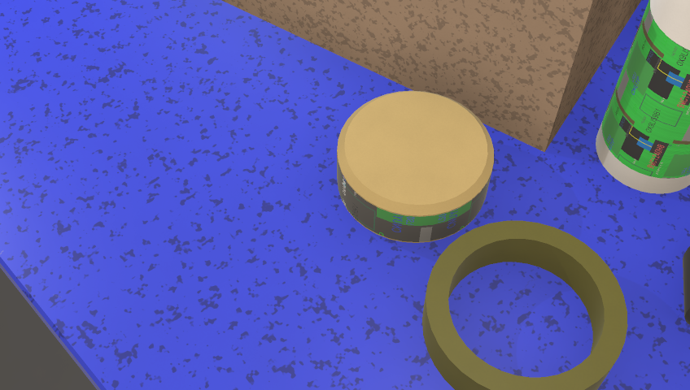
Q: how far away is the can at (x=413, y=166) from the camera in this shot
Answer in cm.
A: 46.3cm
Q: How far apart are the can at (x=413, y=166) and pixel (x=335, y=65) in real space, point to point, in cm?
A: 11.8cm
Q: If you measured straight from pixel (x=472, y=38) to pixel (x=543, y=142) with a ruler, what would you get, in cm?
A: 7.7cm
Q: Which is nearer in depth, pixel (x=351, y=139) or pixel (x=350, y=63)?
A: pixel (x=351, y=139)
